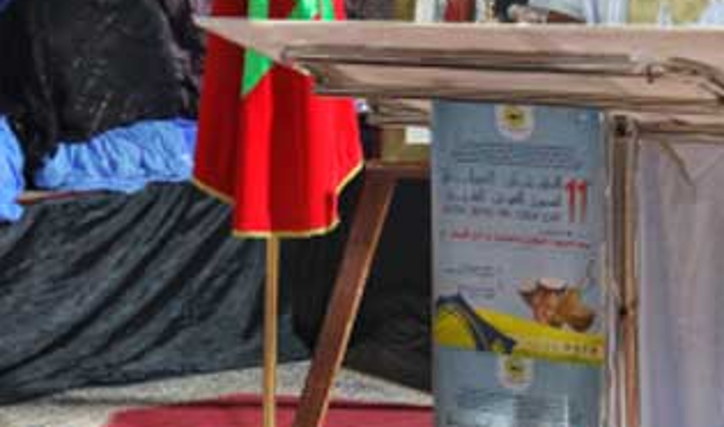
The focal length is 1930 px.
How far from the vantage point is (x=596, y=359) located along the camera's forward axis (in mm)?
2862

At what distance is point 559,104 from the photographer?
278 cm

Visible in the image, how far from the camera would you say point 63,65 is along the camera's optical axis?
19.4 feet

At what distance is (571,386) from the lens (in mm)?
2884

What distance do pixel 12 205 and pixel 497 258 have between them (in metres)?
2.91

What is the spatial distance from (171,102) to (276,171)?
153 cm

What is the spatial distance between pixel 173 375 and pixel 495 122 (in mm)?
3278

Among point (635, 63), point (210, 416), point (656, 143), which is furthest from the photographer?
point (210, 416)

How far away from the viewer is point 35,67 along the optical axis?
591cm

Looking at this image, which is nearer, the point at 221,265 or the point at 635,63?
the point at 635,63

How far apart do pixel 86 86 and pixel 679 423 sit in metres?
3.07

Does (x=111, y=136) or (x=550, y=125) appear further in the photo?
(x=111, y=136)

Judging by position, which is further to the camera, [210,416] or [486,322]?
[210,416]

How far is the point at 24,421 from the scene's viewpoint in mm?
5487

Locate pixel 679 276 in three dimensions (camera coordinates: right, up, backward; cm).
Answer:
(53, -11, -325)

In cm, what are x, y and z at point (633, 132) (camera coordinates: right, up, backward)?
(40, 12, -285)

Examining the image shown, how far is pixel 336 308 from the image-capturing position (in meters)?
4.51

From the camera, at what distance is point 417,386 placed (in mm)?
5862

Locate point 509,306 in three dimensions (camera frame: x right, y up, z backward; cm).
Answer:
(22, -14, -292)

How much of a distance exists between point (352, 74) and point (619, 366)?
1.94 ft

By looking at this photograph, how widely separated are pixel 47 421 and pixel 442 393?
2677mm

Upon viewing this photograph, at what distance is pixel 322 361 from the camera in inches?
178

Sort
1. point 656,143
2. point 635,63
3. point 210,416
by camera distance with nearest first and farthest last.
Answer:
point 635,63, point 656,143, point 210,416
